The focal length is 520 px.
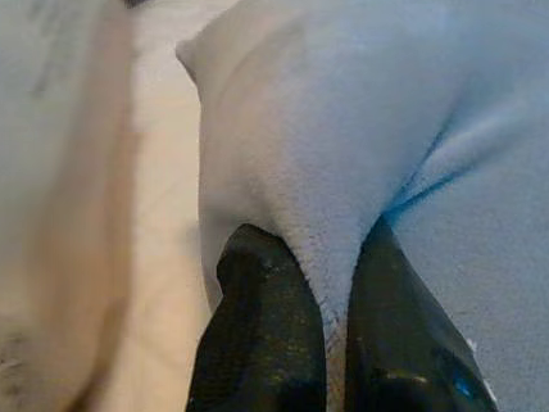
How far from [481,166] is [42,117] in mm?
396

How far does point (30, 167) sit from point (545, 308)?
1.192 ft

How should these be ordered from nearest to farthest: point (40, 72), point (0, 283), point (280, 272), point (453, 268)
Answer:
1. point (280, 272)
2. point (453, 268)
3. point (0, 283)
4. point (40, 72)

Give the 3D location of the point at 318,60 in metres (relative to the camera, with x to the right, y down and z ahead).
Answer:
(0.008, -0.028, 0.100)

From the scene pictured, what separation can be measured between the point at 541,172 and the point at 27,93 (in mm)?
401

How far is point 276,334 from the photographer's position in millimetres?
64

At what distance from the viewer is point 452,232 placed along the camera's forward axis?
102mm

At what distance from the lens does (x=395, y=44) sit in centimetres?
11.1

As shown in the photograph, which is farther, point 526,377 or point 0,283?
point 0,283

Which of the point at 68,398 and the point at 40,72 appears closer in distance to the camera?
the point at 68,398

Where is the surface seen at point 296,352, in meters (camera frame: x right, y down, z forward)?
(0.003, 0.018, 0.063)

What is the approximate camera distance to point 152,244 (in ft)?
1.497

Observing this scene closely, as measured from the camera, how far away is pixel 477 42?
125mm

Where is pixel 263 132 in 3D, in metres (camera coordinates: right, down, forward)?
(-0.002, -0.012, 0.087)

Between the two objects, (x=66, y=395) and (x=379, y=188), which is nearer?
(x=379, y=188)

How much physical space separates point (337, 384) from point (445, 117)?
0.065 meters

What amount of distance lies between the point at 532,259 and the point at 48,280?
319mm

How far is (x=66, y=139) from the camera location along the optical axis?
0.460m

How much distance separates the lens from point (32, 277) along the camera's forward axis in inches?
12.86

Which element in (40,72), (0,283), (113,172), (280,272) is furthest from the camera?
(113,172)

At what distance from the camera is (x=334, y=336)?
69mm

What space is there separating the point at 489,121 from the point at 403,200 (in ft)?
0.101

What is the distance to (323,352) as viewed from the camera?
6.6 cm
